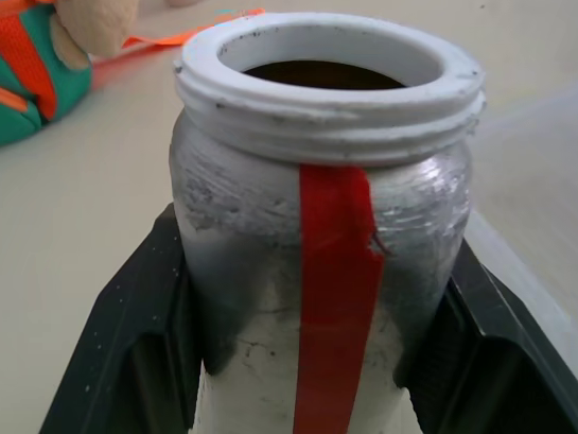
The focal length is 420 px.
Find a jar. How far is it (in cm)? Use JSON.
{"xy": [240, 150], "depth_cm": 5.5}
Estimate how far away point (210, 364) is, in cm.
7.2
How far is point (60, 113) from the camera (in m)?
0.318
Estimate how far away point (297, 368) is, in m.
0.063
